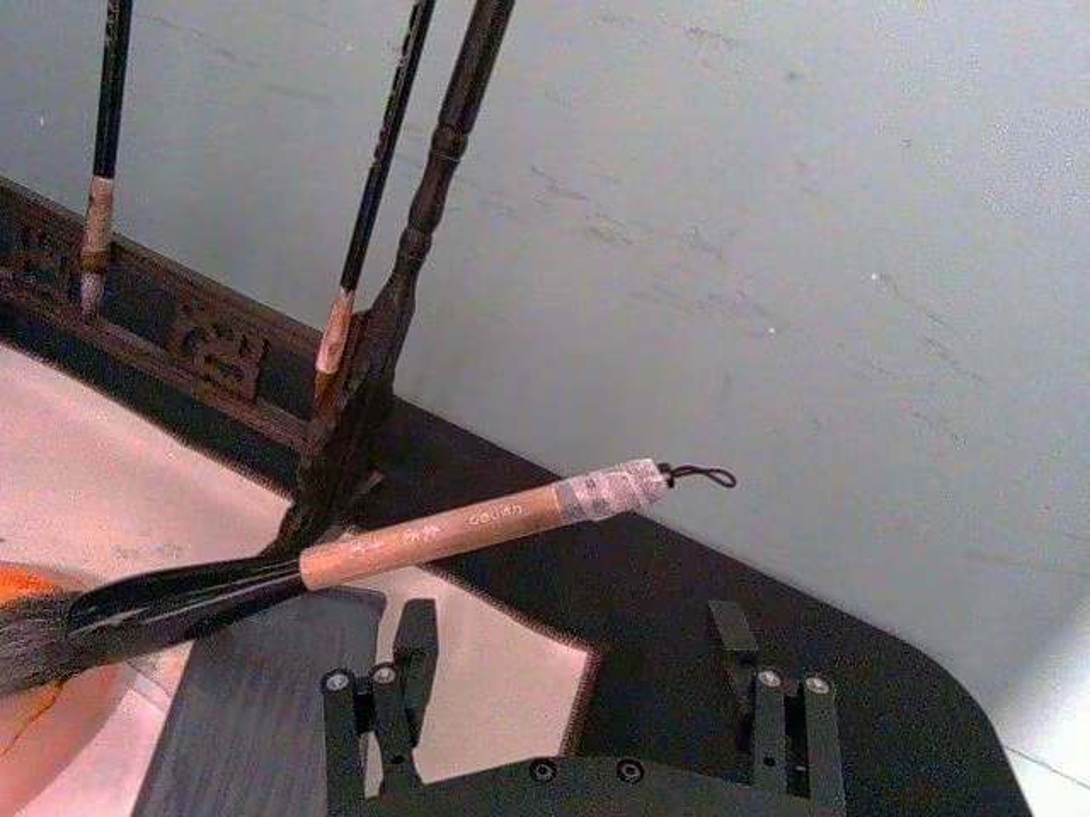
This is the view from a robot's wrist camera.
What's the physical length of the tan handle at (619, 489)? 4.6 inches
What width must the gripper clear to close on the tan handle at (619, 489)? 0.5 inches
I'd like to know the distance between the tan handle at (619, 489) and the brush at (55, 634). 7.1 inches
